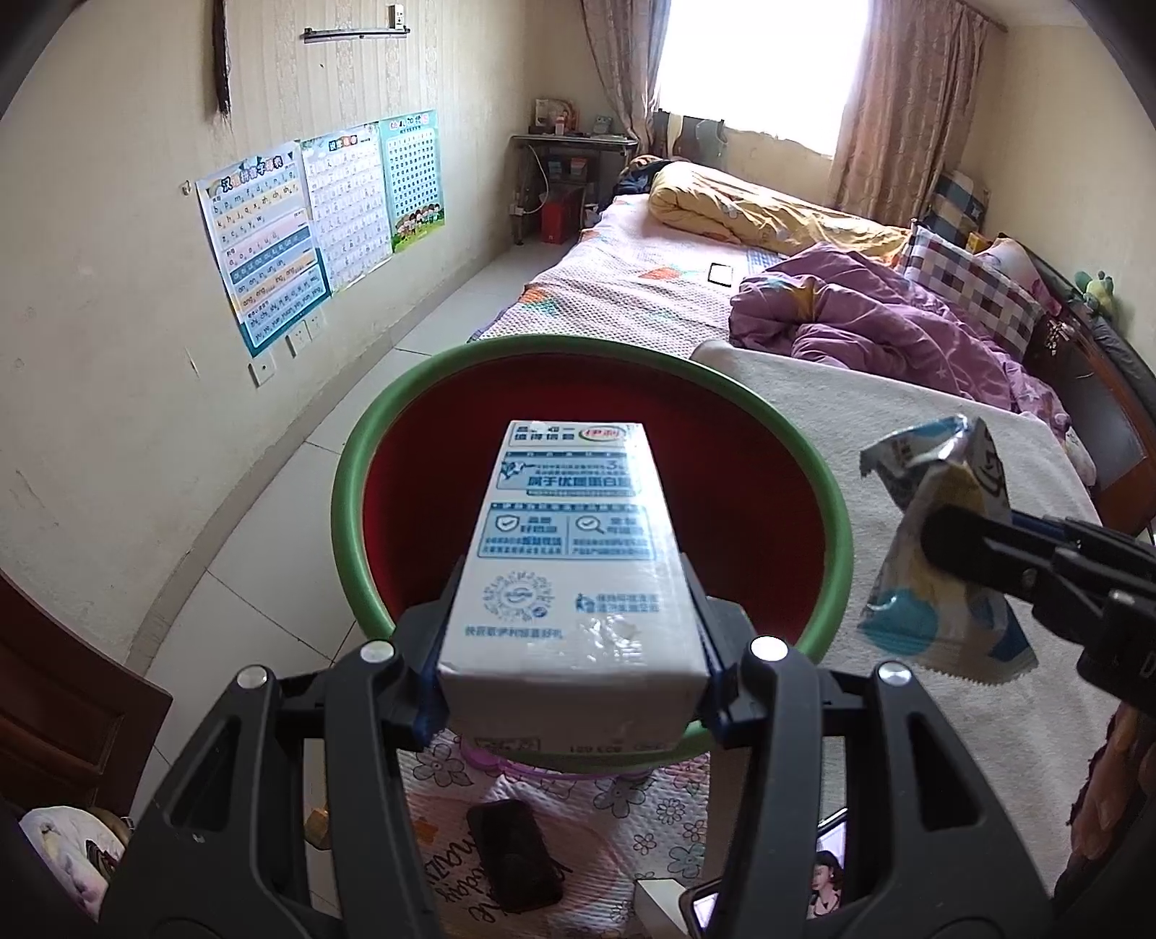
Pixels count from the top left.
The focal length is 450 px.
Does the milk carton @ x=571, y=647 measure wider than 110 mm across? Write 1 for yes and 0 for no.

0

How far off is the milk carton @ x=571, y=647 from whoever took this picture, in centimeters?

7.8 cm

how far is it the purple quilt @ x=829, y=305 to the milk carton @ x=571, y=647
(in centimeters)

102.7 cm

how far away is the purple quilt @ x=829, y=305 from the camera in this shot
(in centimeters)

84.4 cm

